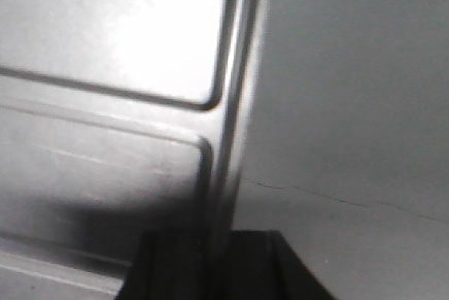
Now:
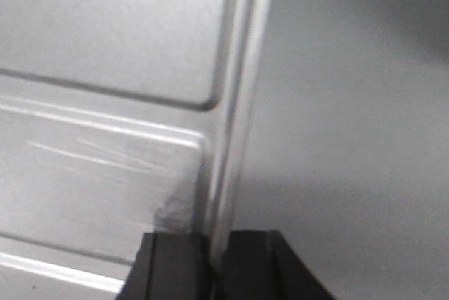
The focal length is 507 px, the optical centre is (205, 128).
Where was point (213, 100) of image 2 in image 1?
[214, 100]
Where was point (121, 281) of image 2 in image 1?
[120, 281]
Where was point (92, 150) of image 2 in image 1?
[91, 149]
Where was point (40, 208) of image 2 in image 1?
[40, 208]
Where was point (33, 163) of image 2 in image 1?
[32, 163]
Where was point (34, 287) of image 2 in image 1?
[33, 287]
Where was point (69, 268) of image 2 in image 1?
[69, 269]
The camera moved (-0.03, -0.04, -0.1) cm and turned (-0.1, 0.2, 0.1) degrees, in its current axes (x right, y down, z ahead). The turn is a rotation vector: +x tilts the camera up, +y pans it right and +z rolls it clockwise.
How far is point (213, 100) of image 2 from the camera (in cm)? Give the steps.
Match in image 1: (214, 100)
Lens distortion: small
Without the rotation = (214, 100) rotated by (0.1, -0.2, -0.1) degrees = (212, 99)
Shift in x = 212 − 213 = -1 px, too small to triangulate
Depth ≈ 11.0 cm
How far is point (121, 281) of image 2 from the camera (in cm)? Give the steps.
Match in image 1: (120, 281)
Lens distortion: small
Without the rotation = (120, 281) rotated by (0.1, -0.2, -0.1) degrees = (118, 280)
Shift in x = 118 − 121 = -3 px, too small to triangulate
Depth ≈ 13.1 cm
